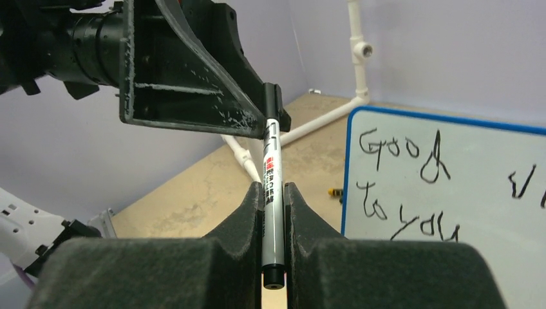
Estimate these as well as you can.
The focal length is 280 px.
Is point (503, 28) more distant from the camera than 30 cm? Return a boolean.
true
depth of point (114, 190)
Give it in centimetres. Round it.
71 cm
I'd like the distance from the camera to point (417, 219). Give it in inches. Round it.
12 in
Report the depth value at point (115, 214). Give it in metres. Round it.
0.73 m
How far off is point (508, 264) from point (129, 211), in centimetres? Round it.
73 cm
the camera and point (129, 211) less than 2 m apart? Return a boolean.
true
